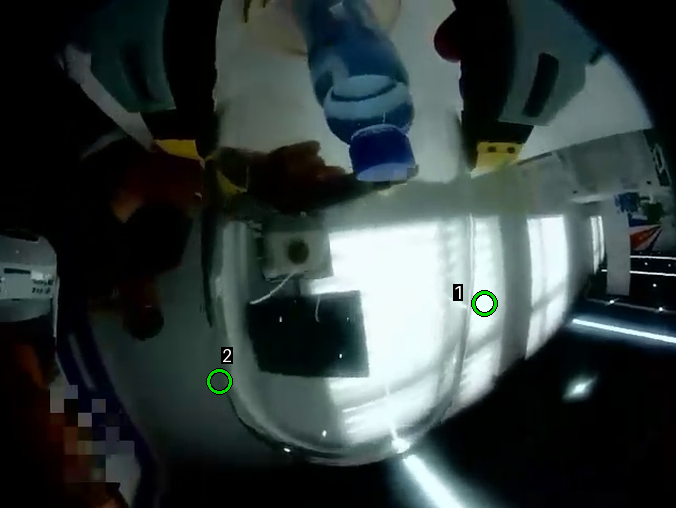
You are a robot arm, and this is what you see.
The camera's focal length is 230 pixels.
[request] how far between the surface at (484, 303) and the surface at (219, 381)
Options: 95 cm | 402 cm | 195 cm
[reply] 195 cm
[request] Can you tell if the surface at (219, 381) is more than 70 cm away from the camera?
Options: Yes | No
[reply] Yes
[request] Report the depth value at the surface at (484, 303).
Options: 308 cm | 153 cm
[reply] 153 cm
